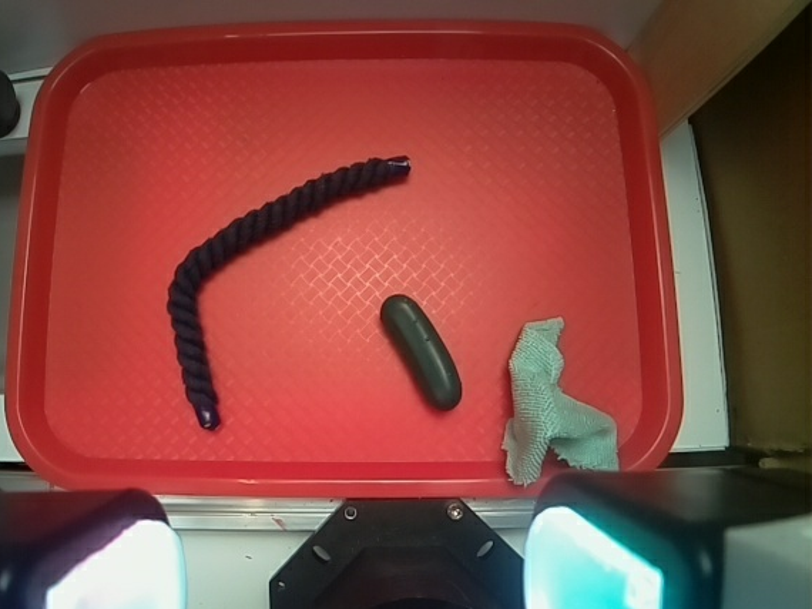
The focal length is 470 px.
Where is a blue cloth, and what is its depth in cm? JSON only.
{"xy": [553, 407], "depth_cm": 25.5}
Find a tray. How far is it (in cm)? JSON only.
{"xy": [332, 471], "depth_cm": 28.1}
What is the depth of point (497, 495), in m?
0.269
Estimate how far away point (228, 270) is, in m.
0.303
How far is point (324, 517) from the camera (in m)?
0.289
